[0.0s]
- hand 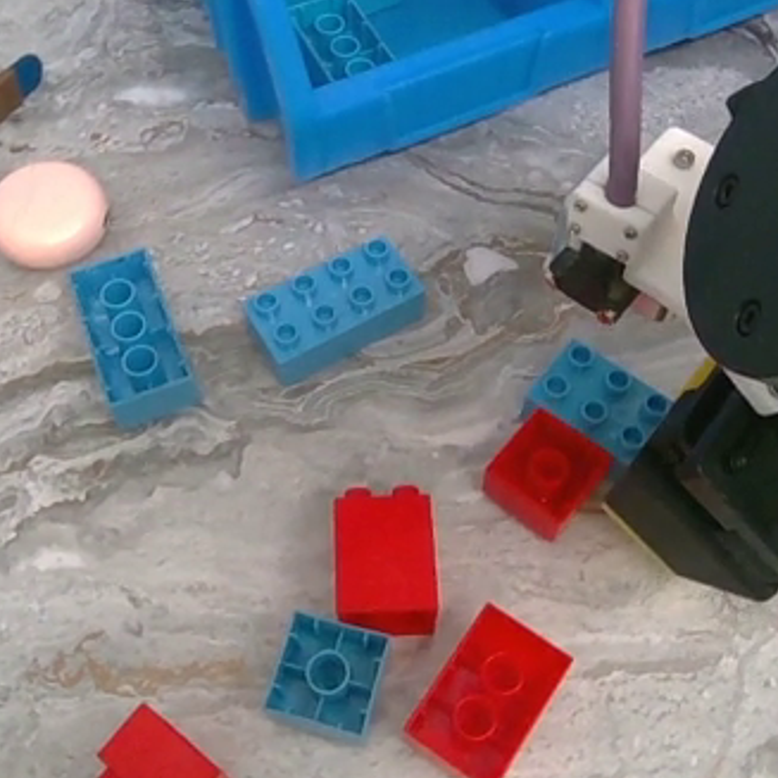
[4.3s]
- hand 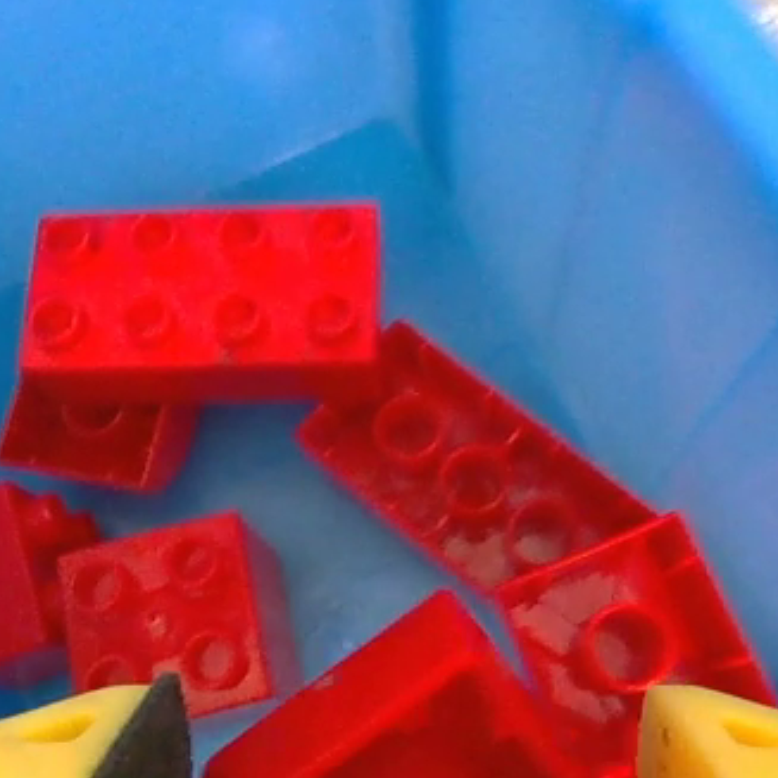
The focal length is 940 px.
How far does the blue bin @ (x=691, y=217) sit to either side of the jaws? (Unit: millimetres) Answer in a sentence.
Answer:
The side offset from the fingertips to the blue bin @ (x=691, y=217) works out to 35 millimeters to the right.
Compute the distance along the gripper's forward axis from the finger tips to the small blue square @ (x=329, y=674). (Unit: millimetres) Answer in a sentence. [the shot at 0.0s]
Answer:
Along where the gripper points, the separation between its tips and the small blue square @ (x=329, y=674) is 156 millimeters.
